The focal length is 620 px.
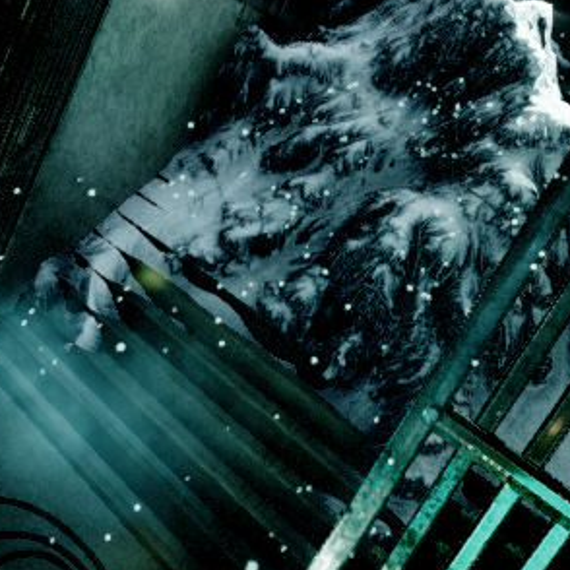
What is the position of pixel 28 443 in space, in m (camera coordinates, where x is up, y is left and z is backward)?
(-0.83, 1.38, -3.34)

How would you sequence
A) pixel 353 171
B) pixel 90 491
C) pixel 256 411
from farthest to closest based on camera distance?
1. pixel 353 171
2. pixel 256 411
3. pixel 90 491

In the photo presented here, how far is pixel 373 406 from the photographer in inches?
144

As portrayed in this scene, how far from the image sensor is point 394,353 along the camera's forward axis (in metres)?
3.62

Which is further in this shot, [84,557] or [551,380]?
[551,380]

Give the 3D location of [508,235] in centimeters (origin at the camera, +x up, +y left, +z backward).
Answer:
(29, -110, -348)

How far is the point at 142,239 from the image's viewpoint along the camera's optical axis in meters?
4.10

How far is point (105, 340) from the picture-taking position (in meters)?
3.78

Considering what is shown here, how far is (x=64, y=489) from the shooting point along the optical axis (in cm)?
324

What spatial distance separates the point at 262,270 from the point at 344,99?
129cm

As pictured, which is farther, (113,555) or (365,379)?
(365,379)

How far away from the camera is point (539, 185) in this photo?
11.6 feet

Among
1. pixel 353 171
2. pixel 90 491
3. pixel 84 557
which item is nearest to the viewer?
pixel 84 557

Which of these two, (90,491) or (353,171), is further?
(353,171)

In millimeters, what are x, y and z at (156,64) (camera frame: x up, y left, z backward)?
(1367, 794, -3632)

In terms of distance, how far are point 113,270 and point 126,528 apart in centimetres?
148

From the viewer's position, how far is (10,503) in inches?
117

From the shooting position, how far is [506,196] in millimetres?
3453

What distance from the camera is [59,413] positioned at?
3.58 meters

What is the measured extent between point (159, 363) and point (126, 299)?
17.9 inches

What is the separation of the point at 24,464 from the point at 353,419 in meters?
1.74

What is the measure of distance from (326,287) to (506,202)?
1034 mm

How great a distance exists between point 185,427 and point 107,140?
173 centimetres
